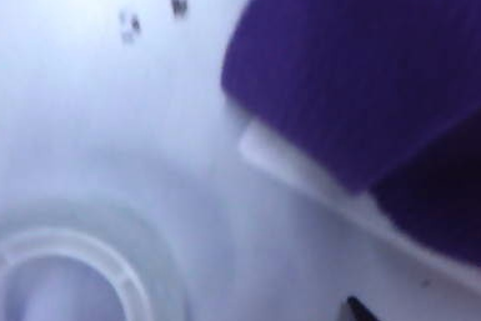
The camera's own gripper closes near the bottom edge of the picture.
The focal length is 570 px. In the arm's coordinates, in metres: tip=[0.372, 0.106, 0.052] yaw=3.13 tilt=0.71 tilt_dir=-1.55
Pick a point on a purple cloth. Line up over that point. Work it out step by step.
Purple cloth: at (399, 45)
Spot straight below the gripper: (134, 285)
Gap right in the image: about 0.037 m
Gap up in the image: about 0.037 m
Image right, in the arm's axes = (cos(yaw), sin(yaw)) = (cos(3.13), sin(3.13)) = (-1.000, 0.012)
Image up, in the arm's axes = (-sin(yaw), cos(yaw)) = (-0.012, -1.000)
Move = gap right * image right + gap up * image up = 0.037 * (-1.000, 0.012) + 0.037 * (-0.012, -1.000) = (-0.037, -0.037) m
Goal = tip + move = (0.372, 0.106) + (-0.037, -0.037) = (0.335, 0.069) m
Length of the move = sqrt((-0.037)^2 + (-0.037)^2) = 0.052 m
Lined up to begin with (within 0.02 m)? 0.052 >= 0.02, so no
